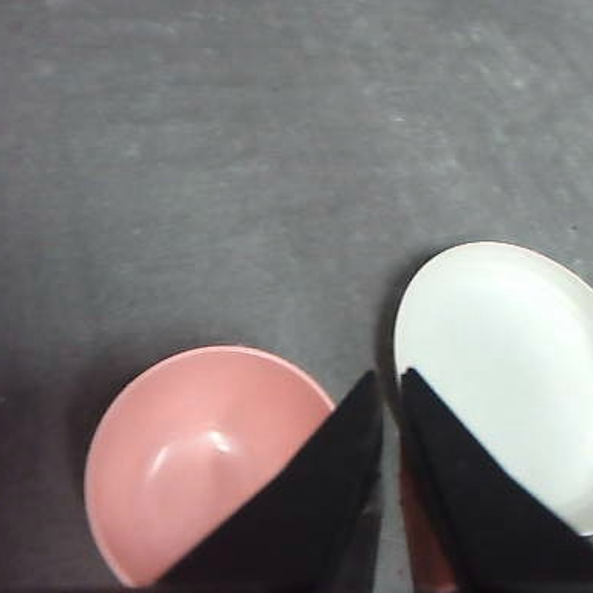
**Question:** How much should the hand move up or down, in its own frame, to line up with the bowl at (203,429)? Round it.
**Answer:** The up/down offset of the bowl at (203,429) from the tool axis, in the gripper frame, is 16 cm down.

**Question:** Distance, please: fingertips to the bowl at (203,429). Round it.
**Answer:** I'd put it at 28 cm.

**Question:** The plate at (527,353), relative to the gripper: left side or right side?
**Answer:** It's right for the plate at (527,353).

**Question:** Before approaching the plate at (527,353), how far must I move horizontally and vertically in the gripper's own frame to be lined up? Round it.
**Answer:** The gripper should go 9 cm right and 19 cm down.

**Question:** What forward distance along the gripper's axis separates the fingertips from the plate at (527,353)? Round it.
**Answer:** Around 33 cm to go.

